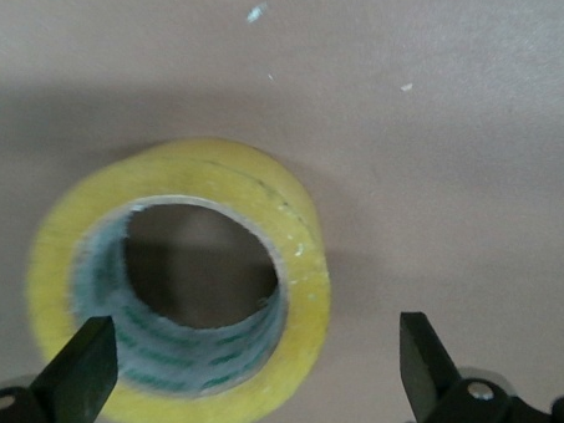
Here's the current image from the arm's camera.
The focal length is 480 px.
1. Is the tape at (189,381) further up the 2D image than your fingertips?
No.
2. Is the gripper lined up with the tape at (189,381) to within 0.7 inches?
No
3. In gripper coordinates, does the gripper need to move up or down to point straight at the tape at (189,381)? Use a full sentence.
In the gripper's own frame, pointing straight at the tape at (189,381) requires the gripper to move down.
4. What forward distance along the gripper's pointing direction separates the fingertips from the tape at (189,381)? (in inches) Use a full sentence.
For the fingertips to be even with the tape at (189,381), the arm must advance 0.6 inches.
